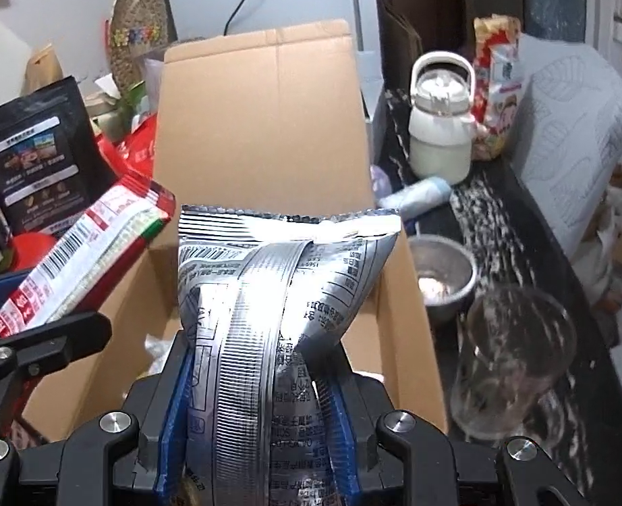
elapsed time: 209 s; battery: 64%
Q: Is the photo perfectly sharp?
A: No, the image looks somewhat soft and grainy.
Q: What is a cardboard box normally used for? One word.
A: Storage
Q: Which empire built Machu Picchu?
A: The Inca Empire
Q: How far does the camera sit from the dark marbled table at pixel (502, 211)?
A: 21.7 in
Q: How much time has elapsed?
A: The elapsed time is 209 seconds.
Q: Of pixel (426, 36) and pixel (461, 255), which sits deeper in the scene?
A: pixel (426, 36)
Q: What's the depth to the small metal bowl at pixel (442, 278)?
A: 17.3 in
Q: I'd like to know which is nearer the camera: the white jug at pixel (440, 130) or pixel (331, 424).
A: pixel (331, 424)
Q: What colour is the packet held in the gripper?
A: The packet in the gripper is silver.
